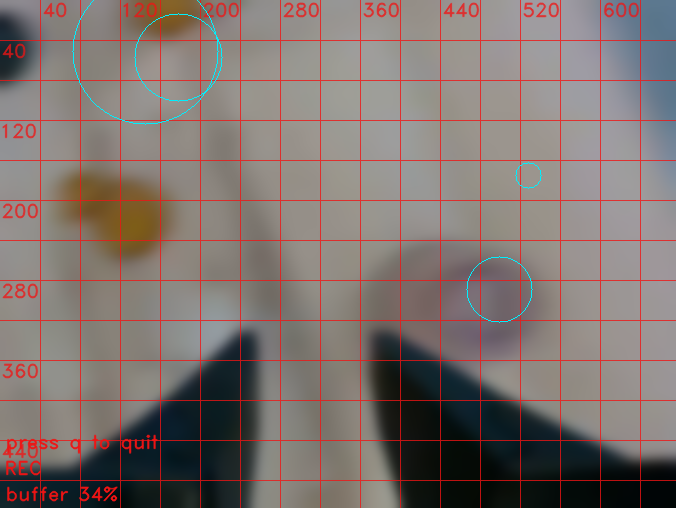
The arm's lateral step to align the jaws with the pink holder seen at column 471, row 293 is 6 in right.
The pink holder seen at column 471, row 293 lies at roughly 16 in from the camera.
